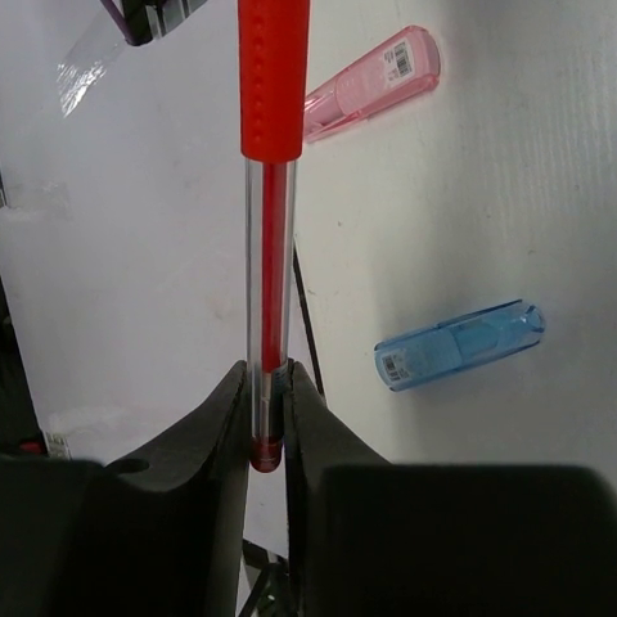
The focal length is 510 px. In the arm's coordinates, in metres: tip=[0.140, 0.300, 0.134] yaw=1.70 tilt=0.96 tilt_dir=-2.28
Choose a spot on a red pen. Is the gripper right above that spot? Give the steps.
Red pen: at (273, 26)
Spot straight below the gripper: (458, 308)
Error right in the picture ≈ 0.039 m (as if seen from straight overhead; perspective puts the point's pixel left of the landing spot)
Error up in the picture ≈ 0.077 m
Picture right, in the arm's axes = (cos(yaw), sin(yaw)) = (cos(1.70), sin(1.70)) = (-0.129, 0.992)
Picture up, in the arm's axes = (-sin(yaw), cos(yaw)) = (-0.992, -0.129)
Move = error right * picture right + error up * picture up = 0.039 * (-0.129, 0.992) + 0.077 * (-0.992, -0.129) = (-0.081, 0.029) m
Target = tip + move = (0.140, 0.300) + (-0.081, 0.029) = (0.059, 0.329) m
Distance to move = sqrt((-0.081)^2 + 0.029^2) = 0.086 m
Lined up (within 0.02 m)? 0.086 >= 0.02, so no
